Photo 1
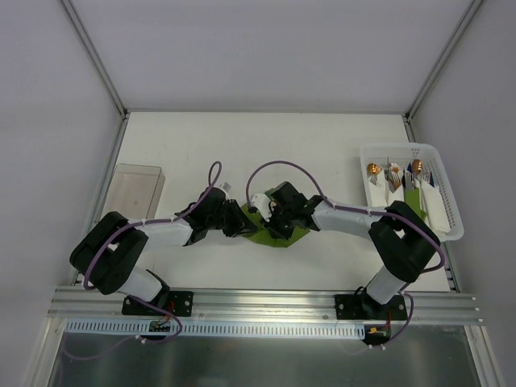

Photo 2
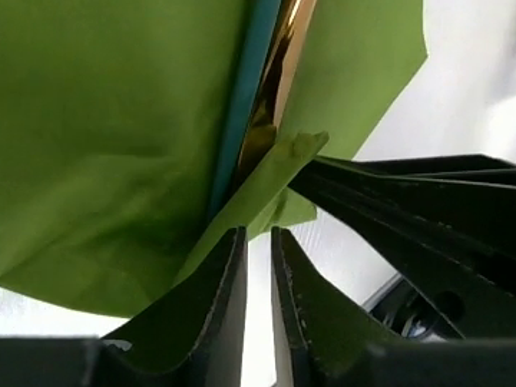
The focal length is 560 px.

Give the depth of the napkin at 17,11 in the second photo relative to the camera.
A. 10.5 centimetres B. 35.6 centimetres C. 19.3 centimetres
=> A
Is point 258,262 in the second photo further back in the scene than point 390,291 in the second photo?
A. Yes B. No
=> B
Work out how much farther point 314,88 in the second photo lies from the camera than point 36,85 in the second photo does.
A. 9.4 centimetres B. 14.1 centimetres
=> A
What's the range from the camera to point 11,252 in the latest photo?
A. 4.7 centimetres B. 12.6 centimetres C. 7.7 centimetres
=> B
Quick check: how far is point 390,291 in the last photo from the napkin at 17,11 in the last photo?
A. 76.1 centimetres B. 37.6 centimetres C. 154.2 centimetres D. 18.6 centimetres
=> B
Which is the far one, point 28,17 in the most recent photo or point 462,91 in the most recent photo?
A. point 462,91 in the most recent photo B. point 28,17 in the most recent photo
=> A
